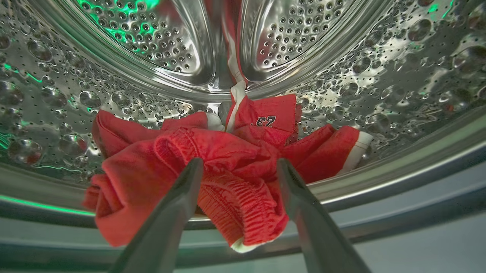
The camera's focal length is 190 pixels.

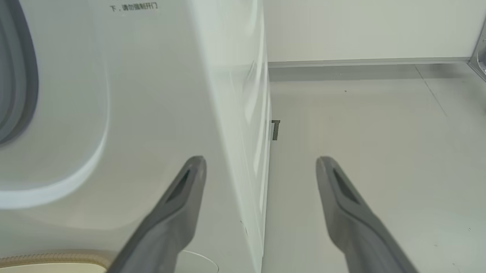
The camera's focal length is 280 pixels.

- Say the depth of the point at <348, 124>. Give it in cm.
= 68.4
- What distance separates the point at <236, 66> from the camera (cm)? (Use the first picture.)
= 29.5
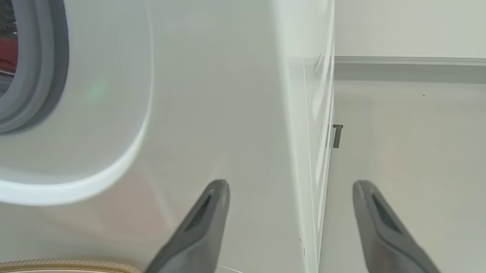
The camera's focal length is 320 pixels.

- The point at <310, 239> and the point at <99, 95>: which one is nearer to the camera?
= point at <99, 95>
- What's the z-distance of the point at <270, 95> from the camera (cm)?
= 17.5
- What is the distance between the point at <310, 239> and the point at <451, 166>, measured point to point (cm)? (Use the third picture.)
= 39.8
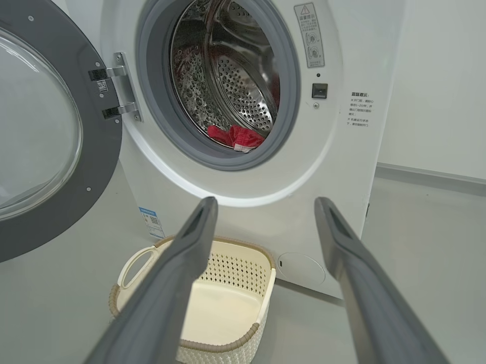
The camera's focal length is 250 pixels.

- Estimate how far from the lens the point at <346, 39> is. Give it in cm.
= 28.2
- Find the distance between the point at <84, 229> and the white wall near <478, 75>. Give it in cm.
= 128.7
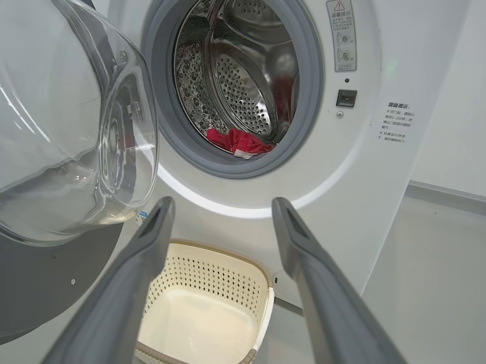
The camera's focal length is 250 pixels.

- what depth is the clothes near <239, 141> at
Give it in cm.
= 49.3
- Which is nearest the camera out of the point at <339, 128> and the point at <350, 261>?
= point at <339, 128>
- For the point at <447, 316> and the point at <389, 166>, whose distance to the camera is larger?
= point at <447, 316>
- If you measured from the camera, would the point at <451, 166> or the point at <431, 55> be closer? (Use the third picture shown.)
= point at <451, 166>
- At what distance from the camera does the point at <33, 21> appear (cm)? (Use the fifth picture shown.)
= 19.2
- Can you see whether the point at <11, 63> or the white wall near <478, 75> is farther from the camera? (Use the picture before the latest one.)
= white wall near <478, 75>
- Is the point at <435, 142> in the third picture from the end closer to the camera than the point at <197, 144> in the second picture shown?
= Nope
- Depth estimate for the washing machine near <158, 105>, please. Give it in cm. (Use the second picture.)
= 19.9
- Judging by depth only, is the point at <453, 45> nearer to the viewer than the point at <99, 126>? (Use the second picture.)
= Nope
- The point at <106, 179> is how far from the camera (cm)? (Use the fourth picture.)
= 50.0
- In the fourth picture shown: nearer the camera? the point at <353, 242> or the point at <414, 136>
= point at <353, 242>
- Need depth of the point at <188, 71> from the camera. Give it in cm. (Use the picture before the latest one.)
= 69.4
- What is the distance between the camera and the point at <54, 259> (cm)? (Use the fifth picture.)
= 24.2
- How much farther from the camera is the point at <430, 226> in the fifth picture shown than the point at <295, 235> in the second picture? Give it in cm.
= 32.8
